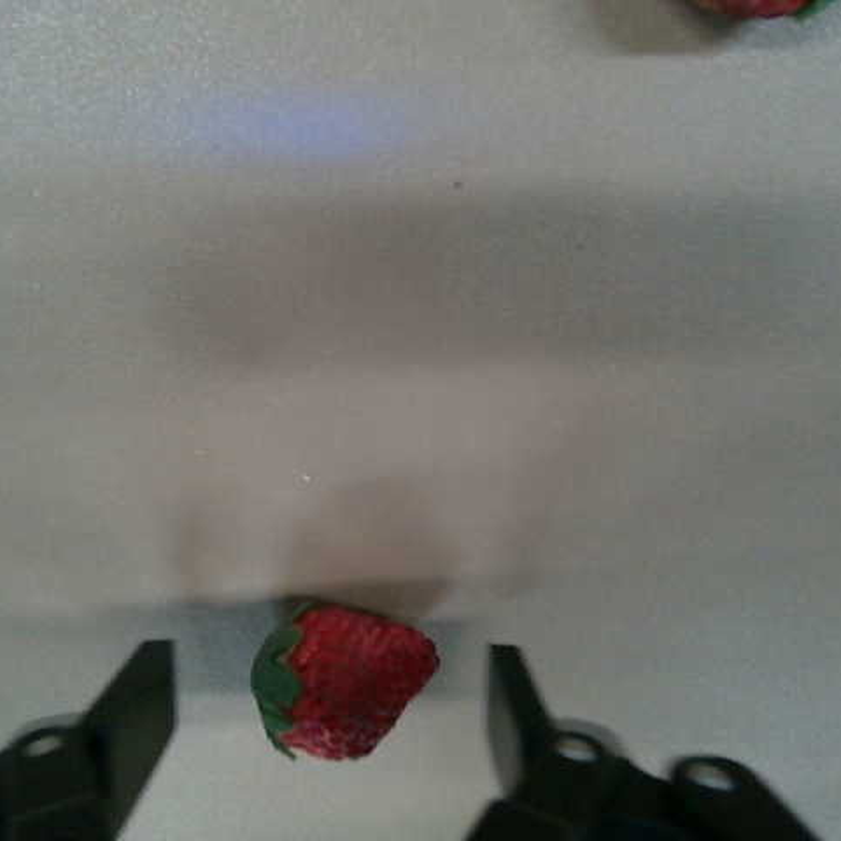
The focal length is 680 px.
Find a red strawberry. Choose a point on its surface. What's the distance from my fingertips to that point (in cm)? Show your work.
Where the fingertips would meet: pixel (336, 670), depth: about 16.4 cm
Red strawberry: pixel (339, 673), depth: about 13.0 cm
Forward = object depth - fingertip depth = 13.0 - 16.4 = -3.4 cm
Right of the fingertips: about 0.3 cm
Down from the fingertips: about -1.1 cm
Total distance = sqrt(forward^2 + right^2 + down^2) = sqrt((-3.4)^2 + 0.3^2 + (-1.1)^2) = 3.6 cm
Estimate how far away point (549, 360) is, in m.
0.133
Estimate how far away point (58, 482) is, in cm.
14.0
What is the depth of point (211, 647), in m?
0.156
